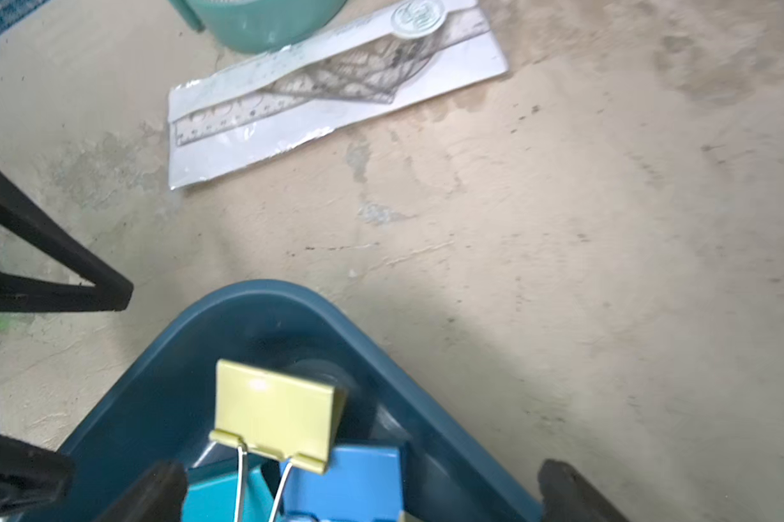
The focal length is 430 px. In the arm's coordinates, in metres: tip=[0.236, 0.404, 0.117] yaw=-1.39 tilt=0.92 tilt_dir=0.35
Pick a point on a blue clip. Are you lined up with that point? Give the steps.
Blue clip: pixel (352, 497)
Where the gripper would land if lowered vertically: (410, 480)
Gap right in the image ≈ -0.023 m
Gap up in the image ≈ -0.006 m
Image right, in the arm's axes = (cos(yaw), sin(yaw)) = (cos(-1.39), sin(-1.39)) = (0.180, -0.984)
Image up, in the arm's axes = (-sin(yaw), cos(yaw)) = (0.984, 0.180)
Move = gap right × image right + gap up × image up = -0.023 × (0.180, -0.984) + (-0.006) × (0.984, 0.180) = (-0.010, 0.022) m
Target = tip + move = (0.236, 0.404) + (-0.010, 0.022) = (0.226, 0.426) m
Distance to move = √((-0.010)² + 0.022²) = 0.024 m
Lined up (within 0.02 m)? 0.024 ≥ 0.02, so no
